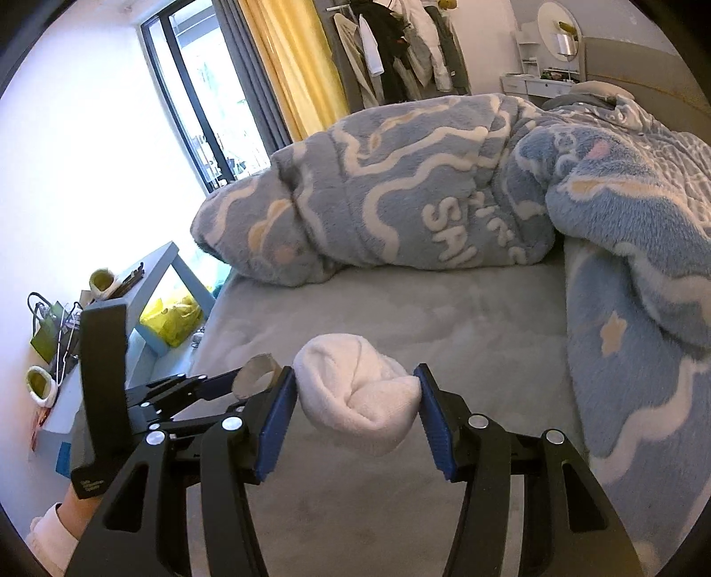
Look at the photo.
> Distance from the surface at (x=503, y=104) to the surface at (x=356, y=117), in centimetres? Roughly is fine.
24 cm
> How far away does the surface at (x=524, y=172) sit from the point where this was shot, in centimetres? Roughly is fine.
23 cm
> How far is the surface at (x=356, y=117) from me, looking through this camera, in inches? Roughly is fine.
14 in
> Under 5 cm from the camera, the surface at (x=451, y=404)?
no
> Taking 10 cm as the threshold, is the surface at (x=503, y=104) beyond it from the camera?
yes
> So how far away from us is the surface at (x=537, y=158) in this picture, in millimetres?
193 mm
